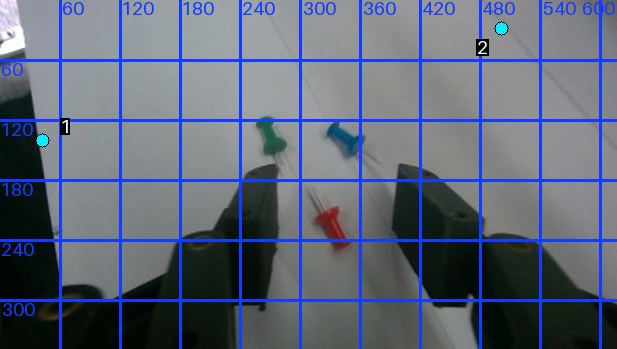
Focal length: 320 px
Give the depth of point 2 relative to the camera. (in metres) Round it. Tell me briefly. The camera is 0.14 m from point 2.
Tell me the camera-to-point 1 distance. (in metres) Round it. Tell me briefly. Estimated at 0.13 m.
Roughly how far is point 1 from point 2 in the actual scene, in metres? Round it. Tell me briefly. They're about 0.20 m apart.
